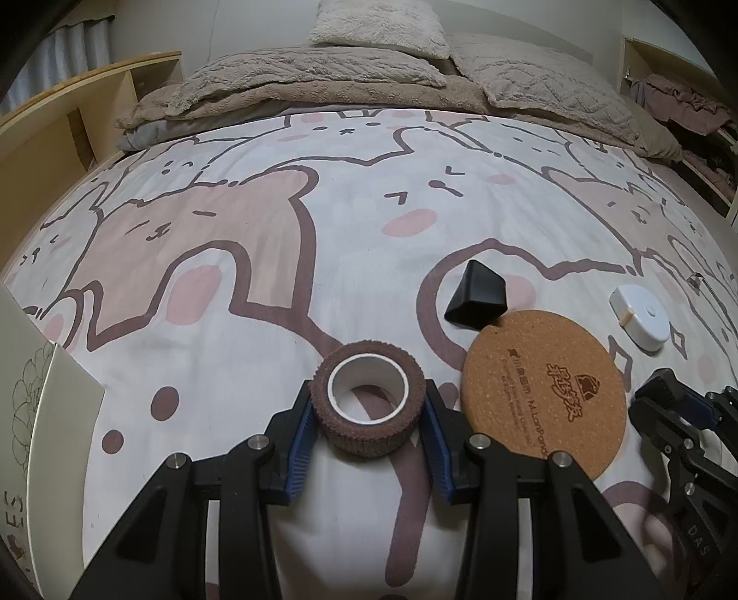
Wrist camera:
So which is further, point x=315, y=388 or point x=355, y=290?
Point x=355, y=290 sits farther back.
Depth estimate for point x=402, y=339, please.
It's about 14.0 cm away.
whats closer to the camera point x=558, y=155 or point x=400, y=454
That's point x=400, y=454.
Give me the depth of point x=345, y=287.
The depth is 16.5 cm.
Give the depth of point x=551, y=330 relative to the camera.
About 12.7 cm from the camera.
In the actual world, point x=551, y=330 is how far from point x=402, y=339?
roughly 8.1 cm
